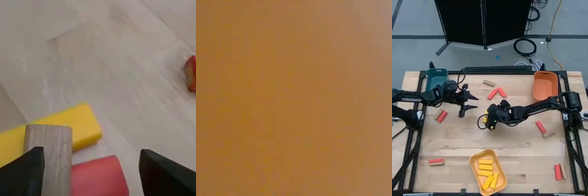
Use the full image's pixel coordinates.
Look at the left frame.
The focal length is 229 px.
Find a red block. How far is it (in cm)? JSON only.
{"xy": [96, 183], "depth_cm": 11.5}
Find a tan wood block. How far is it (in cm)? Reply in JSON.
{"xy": [49, 173], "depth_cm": 10.8}
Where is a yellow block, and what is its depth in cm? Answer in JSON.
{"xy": [1, 149], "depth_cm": 12.2}
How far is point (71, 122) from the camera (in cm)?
12.8
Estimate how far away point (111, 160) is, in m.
0.119
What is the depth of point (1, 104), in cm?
13.8
